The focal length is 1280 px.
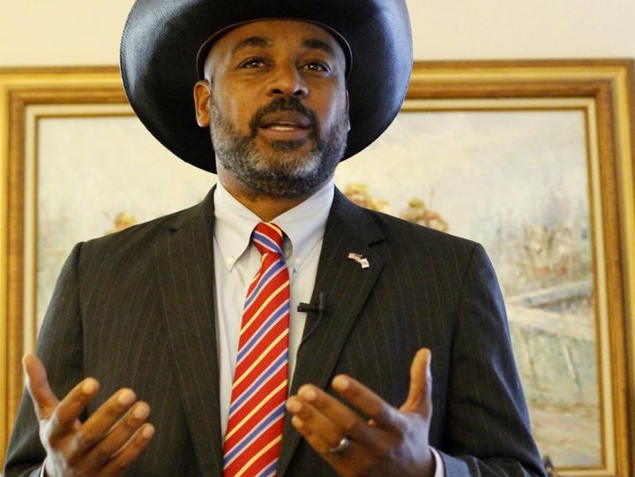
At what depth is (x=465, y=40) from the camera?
127 inches

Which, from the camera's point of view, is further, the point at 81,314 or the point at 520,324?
the point at 520,324

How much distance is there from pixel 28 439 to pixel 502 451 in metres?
0.60

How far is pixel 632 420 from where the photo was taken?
3.10m

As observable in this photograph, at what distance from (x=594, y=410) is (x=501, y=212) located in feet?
1.73

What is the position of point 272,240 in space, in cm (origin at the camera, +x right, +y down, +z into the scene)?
(-6, 0, 173)

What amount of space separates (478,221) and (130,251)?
5.00 feet

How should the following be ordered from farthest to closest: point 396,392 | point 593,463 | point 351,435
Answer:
point 593,463 → point 396,392 → point 351,435

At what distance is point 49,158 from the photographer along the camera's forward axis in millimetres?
3139

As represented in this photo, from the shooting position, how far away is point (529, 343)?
10.3 ft

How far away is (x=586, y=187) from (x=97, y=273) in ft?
5.72

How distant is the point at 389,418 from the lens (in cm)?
128

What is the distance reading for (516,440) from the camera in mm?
1605

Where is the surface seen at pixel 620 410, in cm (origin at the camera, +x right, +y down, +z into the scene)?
(73, 41, 309)

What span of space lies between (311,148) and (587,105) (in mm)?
1639

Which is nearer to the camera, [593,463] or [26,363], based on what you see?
[26,363]

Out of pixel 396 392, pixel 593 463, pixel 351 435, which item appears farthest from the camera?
pixel 593 463

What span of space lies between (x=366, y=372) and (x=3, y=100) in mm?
1815

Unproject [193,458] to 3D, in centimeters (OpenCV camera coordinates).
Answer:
(-15, 27, 157)

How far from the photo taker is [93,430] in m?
1.32

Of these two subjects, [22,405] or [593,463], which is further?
[593,463]

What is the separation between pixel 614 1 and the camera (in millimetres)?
3291

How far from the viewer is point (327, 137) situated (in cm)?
176
